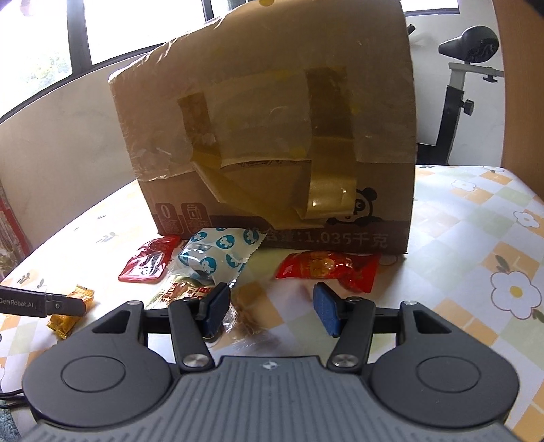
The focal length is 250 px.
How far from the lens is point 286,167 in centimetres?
20.0

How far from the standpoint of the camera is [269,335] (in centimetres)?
16.8

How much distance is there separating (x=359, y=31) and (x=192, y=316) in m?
0.187

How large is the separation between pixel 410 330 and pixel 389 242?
0.503 feet

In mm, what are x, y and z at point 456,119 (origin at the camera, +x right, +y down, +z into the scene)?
(650, -364, 644)

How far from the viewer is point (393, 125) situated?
15.3 cm

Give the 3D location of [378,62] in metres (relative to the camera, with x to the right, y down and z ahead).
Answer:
(0.073, -0.109, 0.132)

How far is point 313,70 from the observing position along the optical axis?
0.493 ft

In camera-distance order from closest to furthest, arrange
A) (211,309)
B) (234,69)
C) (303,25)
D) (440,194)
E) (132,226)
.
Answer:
(211,309)
(303,25)
(234,69)
(440,194)
(132,226)

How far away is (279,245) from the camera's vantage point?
0.251 m

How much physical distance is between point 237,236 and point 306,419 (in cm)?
19.8

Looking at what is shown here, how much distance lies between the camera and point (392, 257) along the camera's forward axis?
21.0cm

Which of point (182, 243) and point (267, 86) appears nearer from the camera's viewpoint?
point (267, 86)

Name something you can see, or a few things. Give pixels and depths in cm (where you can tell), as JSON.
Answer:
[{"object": "clear wrapper", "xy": [238, 306]}, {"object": "taped cardboard box", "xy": [272, 136], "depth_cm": 18.9}, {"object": "red packet", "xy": [326, 269], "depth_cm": 19.6}, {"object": "exercise bike", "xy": [469, 68]}]

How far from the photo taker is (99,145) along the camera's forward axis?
967 millimetres

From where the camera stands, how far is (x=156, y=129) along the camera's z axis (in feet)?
0.731

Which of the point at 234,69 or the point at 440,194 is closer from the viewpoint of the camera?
the point at 234,69

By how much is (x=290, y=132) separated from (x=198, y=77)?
9.1cm
